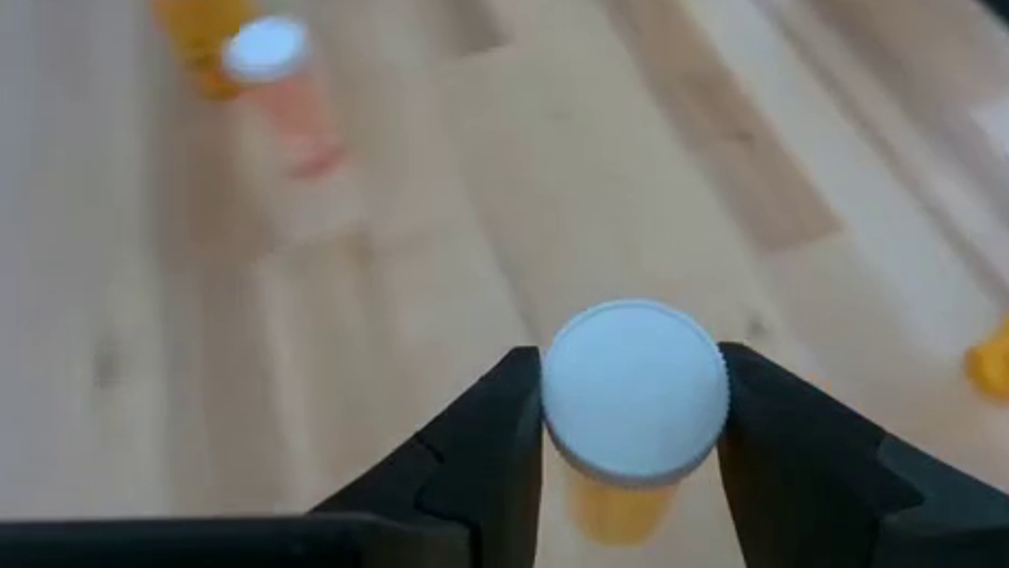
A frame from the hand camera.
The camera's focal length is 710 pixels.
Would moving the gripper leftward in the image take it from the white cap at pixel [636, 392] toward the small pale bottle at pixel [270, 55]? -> yes
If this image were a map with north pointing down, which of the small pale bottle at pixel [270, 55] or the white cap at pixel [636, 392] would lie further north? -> the white cap
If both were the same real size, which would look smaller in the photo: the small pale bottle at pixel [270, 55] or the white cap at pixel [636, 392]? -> the small pale bottle
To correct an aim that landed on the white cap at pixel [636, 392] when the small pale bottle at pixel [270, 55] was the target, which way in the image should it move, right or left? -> left
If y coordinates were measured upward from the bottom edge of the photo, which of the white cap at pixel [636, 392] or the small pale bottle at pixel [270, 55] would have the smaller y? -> the white cap
